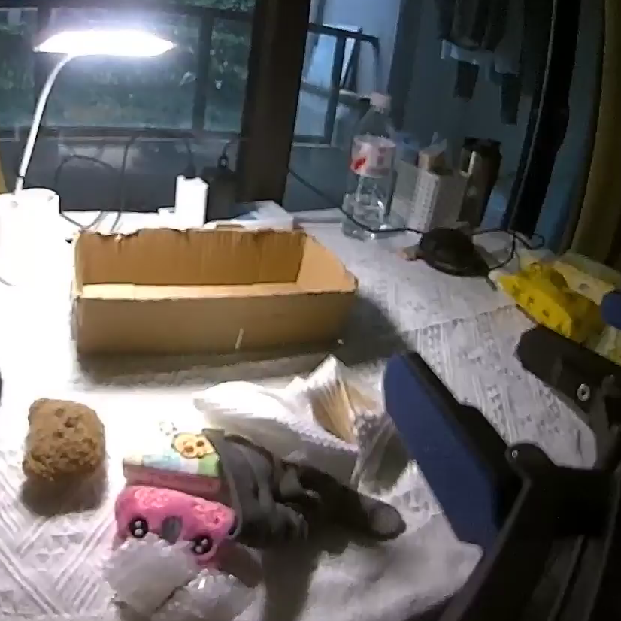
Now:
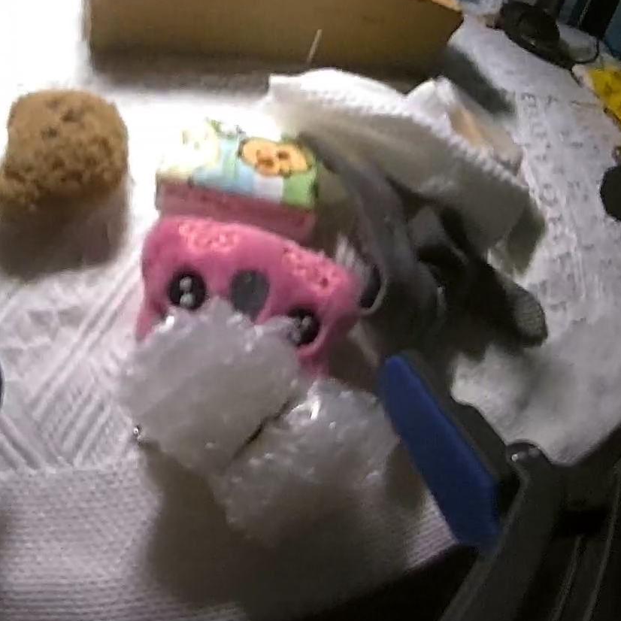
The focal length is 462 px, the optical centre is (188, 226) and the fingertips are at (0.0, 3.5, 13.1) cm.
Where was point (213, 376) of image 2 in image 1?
[147, 569]
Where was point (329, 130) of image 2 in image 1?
[231, 425]
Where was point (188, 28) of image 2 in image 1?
[145, 339]
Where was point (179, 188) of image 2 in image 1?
[136, 468]
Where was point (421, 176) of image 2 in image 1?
[287, 451]
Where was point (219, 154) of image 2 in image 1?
[161, 445]
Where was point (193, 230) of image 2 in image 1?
[142, 495]
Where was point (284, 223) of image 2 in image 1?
[200, 485]
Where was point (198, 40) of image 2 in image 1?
[154, 345]
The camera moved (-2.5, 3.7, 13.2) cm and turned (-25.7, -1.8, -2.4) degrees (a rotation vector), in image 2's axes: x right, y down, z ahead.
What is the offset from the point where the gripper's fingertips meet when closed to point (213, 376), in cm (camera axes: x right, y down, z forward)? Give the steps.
In image 1: (147, 569)
Lens distortion: too large to triangulate
Depth ≈ 10.5 cm
Right of the camera ≈ 0.6 cm
Down from the camera ≈ 3.6 cm
Offset = (right, down, depth) - fingertips = (0.6, 3.6, 10.5) - (0.0, 3.5, 13.1) = (0.6, 0.1, -2.6) cm
Is that point where the fingertips would close? yes
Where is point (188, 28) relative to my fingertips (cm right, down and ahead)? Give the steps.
In image 1: (145, 339)
Lens distortion: too large to triangulate
Depth ≈ 26.2 cm
Right of the camera ≈ 0.0 cm
Down from the camera ≈ -12.0 cm
Offset = (right, down, depth) - fingertips = (0.0, -12.0, 26.2) - (0.0, 3.5, 13.1) = (0.0, -15.5, 13.1) cm
Is that point where the fingertips would close? no
